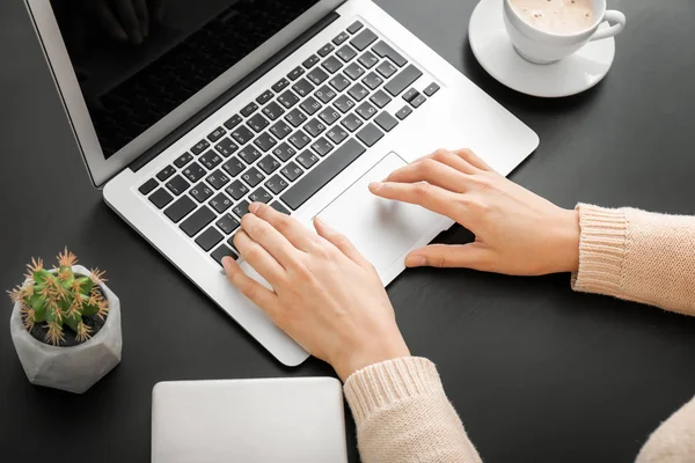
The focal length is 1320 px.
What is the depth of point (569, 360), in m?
1.202
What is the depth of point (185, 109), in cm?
124.5
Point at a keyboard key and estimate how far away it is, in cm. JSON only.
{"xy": [322, 174], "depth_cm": 124.6}
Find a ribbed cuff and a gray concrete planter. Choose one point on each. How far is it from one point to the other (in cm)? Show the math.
Ribbed cuff: at (390, 384), depth ≈ 114.8 cm
Gray concrete planter: at (72, 358), depth ≈ 109.4 cm
Gap across the image ≈ 26.7 cm
Depth gap = 114.8 - 109.4 = 5.4 cm
Total distance = sqrt(gap across the image^2 + depth gap^2) = sqrt(26.7^2 + 5.4^2) = 27.2 cm
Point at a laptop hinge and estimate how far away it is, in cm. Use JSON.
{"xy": [231, 93], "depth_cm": 128.1}
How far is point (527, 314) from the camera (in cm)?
121.9
